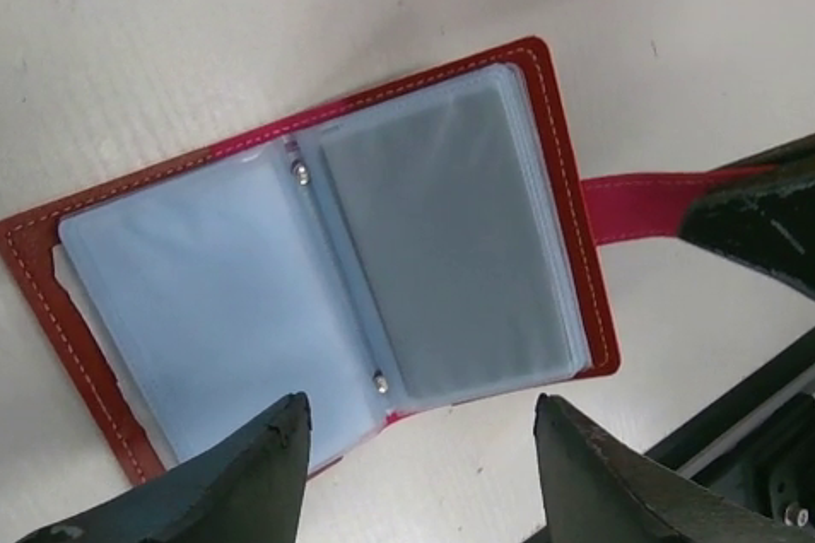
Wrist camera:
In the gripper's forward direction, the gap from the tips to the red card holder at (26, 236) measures 4.0 centimetres.
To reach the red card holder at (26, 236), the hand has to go left.
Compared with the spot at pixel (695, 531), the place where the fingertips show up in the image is higher.
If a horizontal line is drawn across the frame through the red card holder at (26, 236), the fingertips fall below it.
